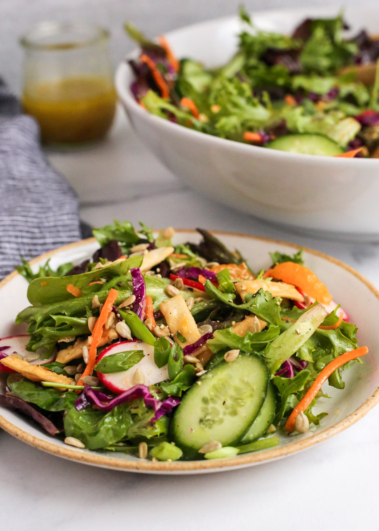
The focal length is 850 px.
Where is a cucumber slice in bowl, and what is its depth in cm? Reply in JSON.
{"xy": [220, 405], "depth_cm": 42.6}
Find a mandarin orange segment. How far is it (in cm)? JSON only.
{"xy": [302, 280], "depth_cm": 51.2}
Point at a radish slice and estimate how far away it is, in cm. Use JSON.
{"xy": [128, 375], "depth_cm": 44.2}
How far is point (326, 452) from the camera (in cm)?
45.5
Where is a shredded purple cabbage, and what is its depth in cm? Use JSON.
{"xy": [122, 398], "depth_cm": 43.0}
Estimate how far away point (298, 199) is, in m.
0.58
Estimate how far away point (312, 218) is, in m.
0.59
